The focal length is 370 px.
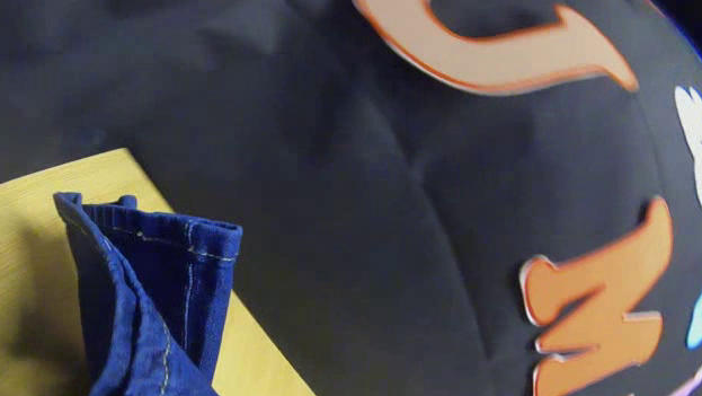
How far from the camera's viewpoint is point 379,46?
1.371ft

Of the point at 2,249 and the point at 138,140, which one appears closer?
the point at 2,249

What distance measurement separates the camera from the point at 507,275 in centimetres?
48.8

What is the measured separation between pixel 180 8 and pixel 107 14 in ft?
0.331

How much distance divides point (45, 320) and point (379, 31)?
19.29 inches

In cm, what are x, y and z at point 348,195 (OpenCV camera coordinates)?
(-0.3, -0.4, 47.3)

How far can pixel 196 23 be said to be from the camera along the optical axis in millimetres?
392

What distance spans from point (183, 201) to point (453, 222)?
378 mm

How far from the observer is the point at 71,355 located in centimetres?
18.8

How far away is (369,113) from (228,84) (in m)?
0.180

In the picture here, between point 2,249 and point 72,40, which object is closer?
point 2,249

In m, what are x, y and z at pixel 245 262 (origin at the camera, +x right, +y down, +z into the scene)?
(-0.158, 0.109, 0.514)

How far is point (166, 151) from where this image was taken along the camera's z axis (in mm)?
453

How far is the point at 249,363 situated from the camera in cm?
45.7

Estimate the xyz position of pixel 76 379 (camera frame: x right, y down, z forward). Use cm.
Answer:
(-19.9, 15.1, 17.8)

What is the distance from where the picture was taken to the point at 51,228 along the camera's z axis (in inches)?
9.80

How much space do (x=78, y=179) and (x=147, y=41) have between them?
0.234 m

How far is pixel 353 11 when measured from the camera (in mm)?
405

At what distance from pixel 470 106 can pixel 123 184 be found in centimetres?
46.2

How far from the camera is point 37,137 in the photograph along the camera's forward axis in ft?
1.269
